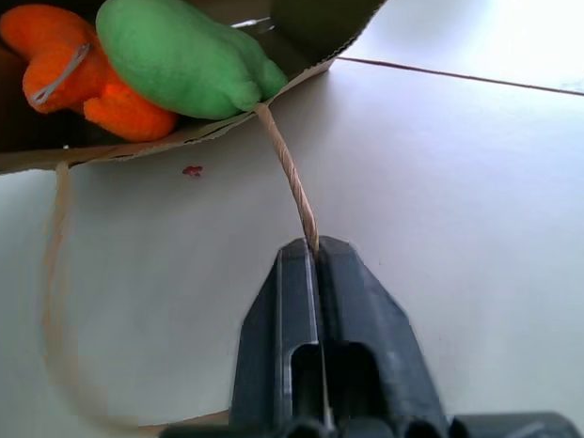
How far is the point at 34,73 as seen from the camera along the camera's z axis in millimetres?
157

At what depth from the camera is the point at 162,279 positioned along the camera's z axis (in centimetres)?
18.7

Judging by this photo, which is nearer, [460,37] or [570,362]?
[570,362]

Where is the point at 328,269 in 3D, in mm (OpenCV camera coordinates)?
(8, 10, 76)

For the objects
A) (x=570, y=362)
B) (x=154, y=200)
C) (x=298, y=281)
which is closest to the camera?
(x=298, y=281)

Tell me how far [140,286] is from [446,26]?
26.9 cm

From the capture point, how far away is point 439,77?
0.241m

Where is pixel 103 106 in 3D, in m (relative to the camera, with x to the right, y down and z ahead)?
(-0.091, -0.054, 0.176)

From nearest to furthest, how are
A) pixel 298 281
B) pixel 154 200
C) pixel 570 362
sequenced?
pixel 298 281 < pixel 570 362 < pixel 154 200

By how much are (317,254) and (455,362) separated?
104 mm

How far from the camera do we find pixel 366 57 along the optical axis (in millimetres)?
258

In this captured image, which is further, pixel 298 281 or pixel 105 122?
pixel 105 122

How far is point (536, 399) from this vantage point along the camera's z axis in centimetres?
14.2

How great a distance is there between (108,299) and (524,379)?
189 millimetres

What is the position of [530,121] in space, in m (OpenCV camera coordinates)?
(0.137, -0.056, 0.214)

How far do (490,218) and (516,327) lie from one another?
0.177 ft

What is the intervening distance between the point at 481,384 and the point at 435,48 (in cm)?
21.6

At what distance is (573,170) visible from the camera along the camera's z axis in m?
0.192

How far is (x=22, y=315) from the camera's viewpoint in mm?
184

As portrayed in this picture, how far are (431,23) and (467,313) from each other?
0.713 ft

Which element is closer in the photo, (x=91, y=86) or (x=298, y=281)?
(x=298, y=281)

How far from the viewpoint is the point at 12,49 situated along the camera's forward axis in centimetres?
17.4

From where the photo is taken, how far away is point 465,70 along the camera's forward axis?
242 millimetres
